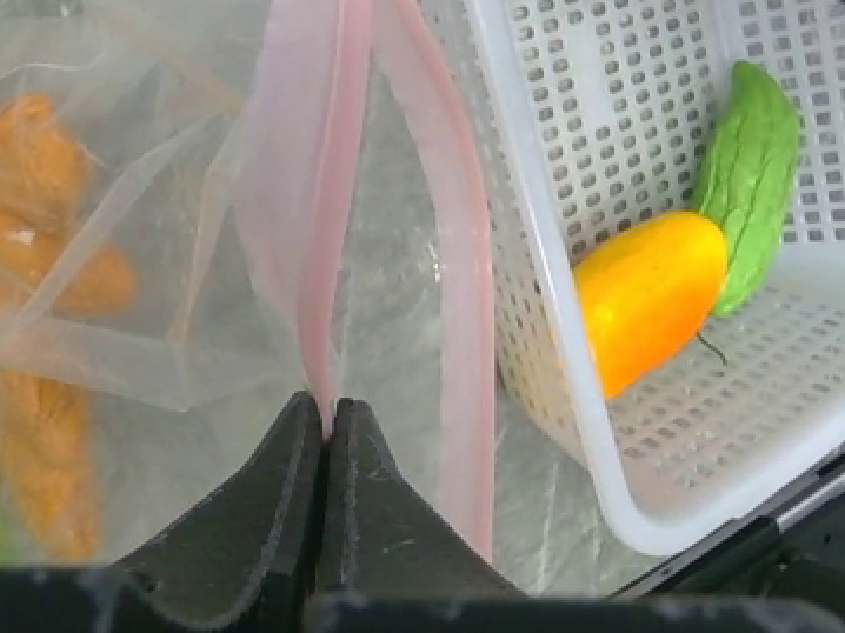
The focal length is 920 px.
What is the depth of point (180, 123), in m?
0.34
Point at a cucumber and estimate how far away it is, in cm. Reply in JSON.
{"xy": [744, 184], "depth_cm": 44.8}
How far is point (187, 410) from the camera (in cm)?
34.6
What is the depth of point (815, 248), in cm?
49.6
